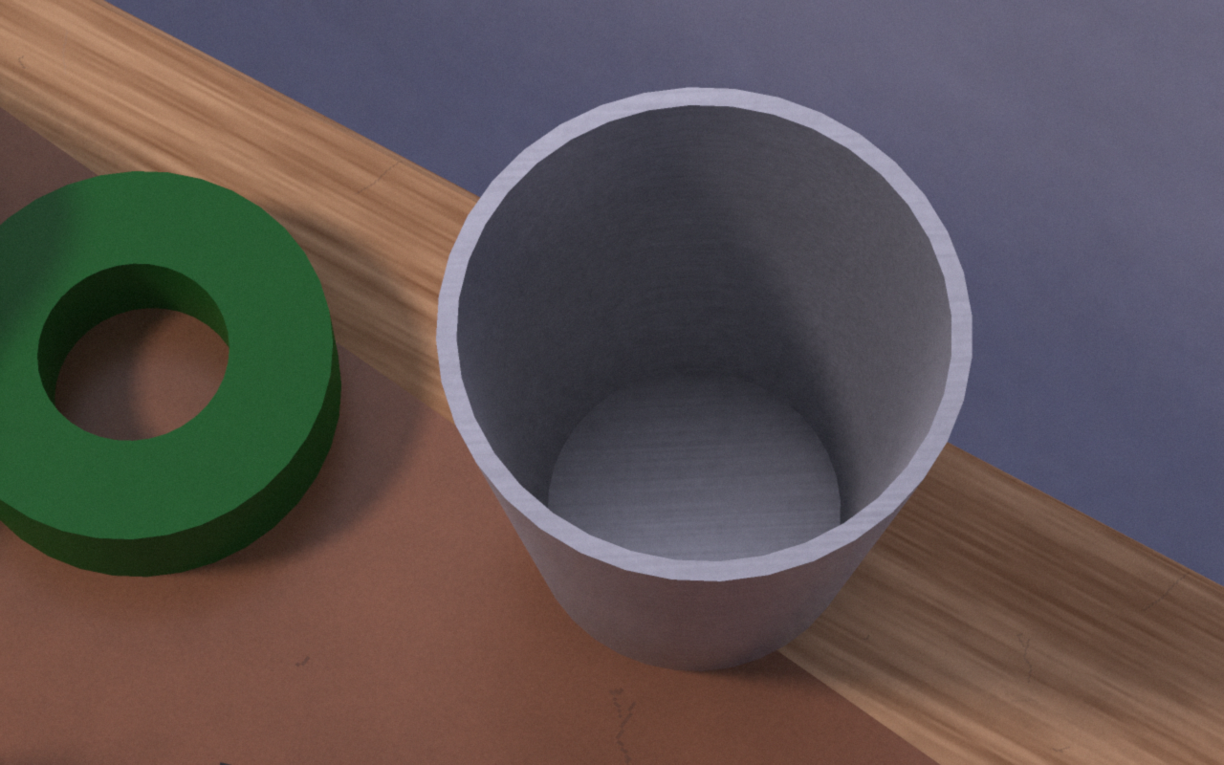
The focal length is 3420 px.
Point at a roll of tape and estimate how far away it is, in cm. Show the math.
Location: (204, 461)
Edge pixels: (170, 173), (170, 573)
Span in pixels = 573 - 173 = 400 px
Real span: about 6.8 cm
Distance = focal length * real span / span in pixels = 3420 * 6.8 / 400 = 58.1 cm
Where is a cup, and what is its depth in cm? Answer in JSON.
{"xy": [702, 363], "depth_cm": 58.3}
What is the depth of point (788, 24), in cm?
103.8
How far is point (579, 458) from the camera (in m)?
0.579
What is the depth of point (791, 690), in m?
0.568
